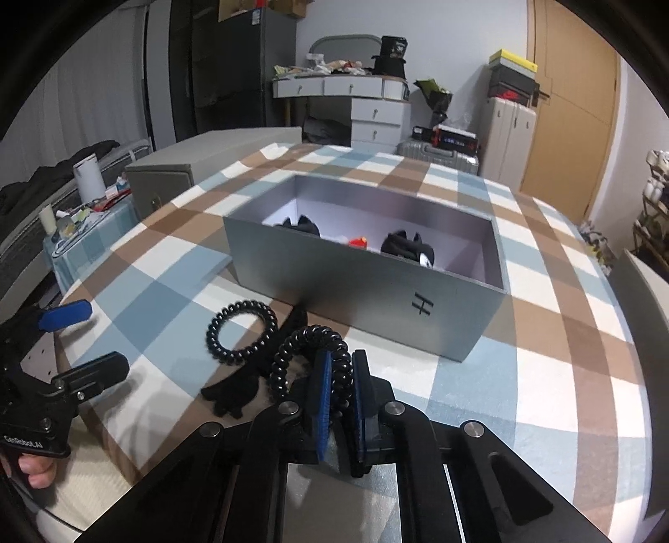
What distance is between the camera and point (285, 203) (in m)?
0.224

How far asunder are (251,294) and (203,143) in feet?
1.850

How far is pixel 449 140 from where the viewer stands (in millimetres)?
1119

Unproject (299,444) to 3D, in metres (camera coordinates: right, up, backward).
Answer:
(-0.012, -0.043, -0.062)

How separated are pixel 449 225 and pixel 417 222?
28mm

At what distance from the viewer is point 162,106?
1702 millimetres

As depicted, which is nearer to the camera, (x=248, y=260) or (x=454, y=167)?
(x=248, y=260)

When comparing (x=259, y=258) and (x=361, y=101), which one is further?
(x=361, y=101)

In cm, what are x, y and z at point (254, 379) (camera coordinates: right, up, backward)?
(-5.0, -5.1, -13.4)

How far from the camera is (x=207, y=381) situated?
0.453 feet

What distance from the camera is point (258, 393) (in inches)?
5.33

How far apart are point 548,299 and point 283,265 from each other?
25.3cm

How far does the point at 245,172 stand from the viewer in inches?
16.88

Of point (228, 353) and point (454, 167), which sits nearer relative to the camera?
point (228, 353)

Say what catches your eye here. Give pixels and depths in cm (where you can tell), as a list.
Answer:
- black spiral hair tie [309,355]
- open grey box [376,309]: 15.5 cm

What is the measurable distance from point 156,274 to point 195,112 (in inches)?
100.46

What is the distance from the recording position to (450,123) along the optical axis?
4.318 feet

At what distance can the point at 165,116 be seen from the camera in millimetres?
1788
